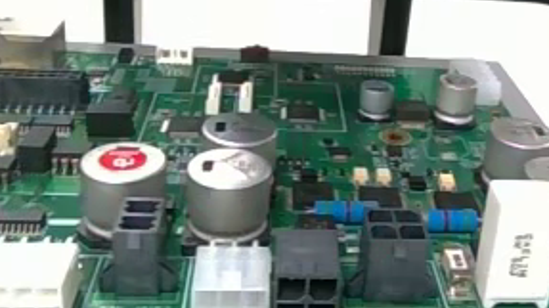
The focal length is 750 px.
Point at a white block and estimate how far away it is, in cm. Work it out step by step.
Pixel: (519, 238)
Endpoints: (513, 304), (529, 181)
Size in pixels = sqrt((529 - 513)^2 + (304 - 181)^2) = 124 px
Real size ≈ 2.7 cm
Depth = focal length * real size / size in pixels = 750 * 2.7 / 124 = 16.3 cm
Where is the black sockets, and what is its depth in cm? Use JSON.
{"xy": [308, 291], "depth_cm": 14.5}
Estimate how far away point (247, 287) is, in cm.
14.2
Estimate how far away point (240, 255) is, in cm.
15.1
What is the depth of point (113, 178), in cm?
16.2
